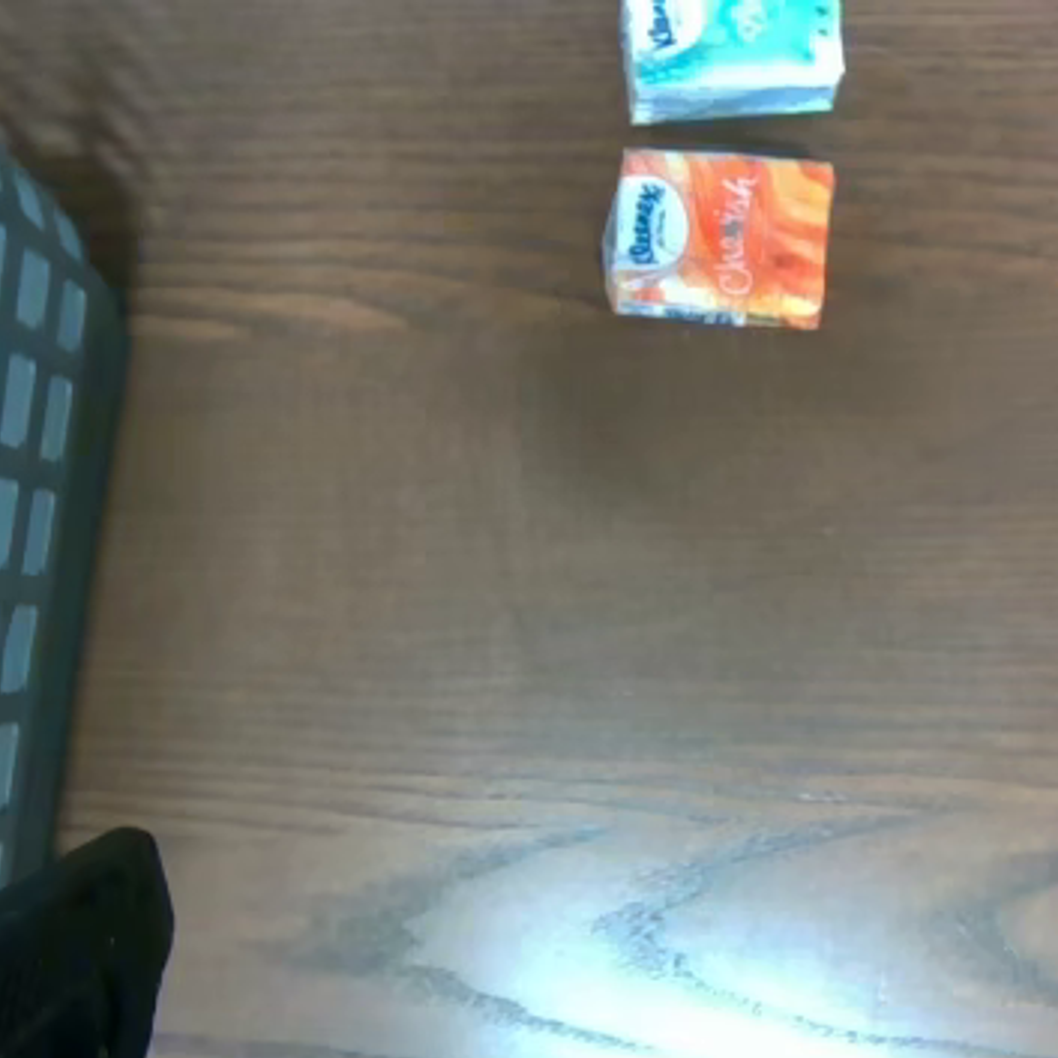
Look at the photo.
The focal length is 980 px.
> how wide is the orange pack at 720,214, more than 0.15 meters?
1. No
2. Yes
1
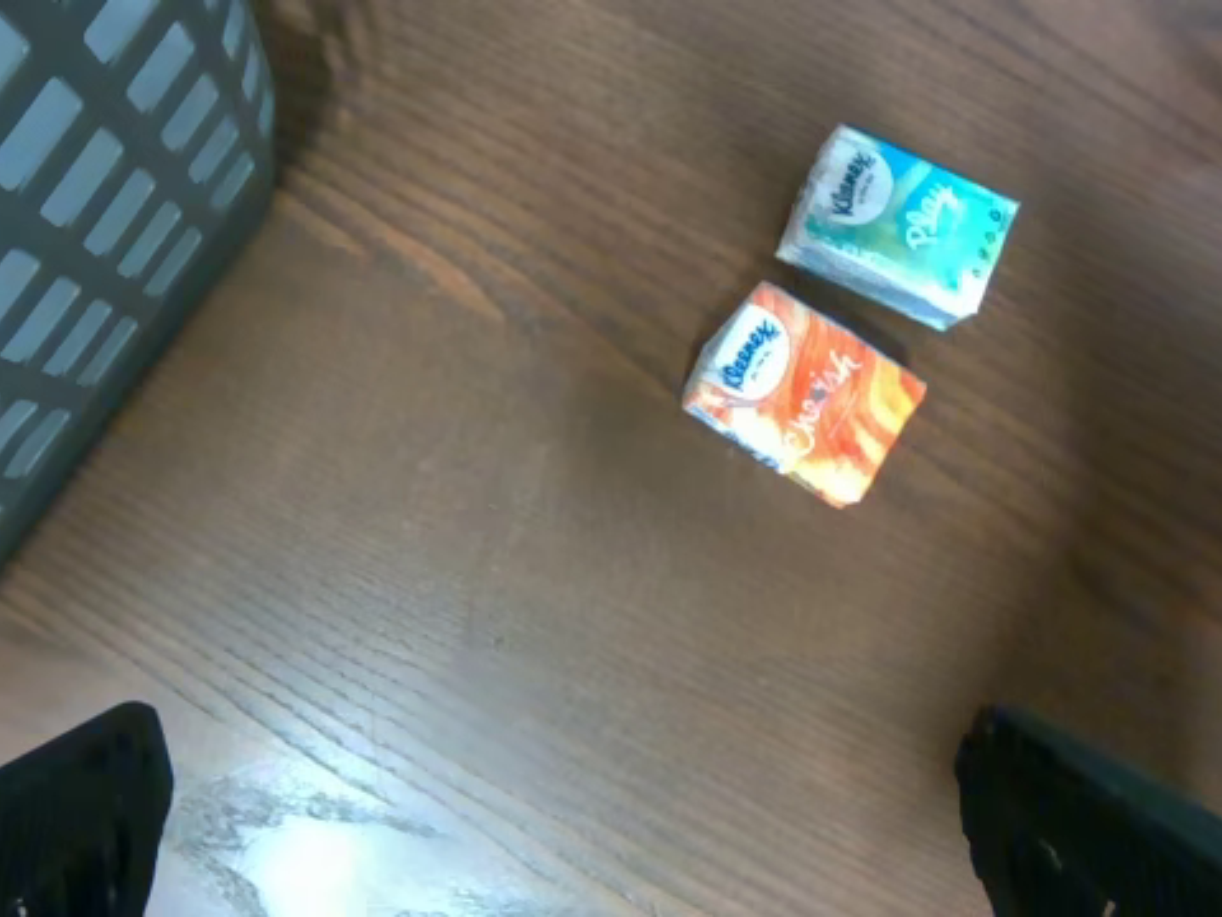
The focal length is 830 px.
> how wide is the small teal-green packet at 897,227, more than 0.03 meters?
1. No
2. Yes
2
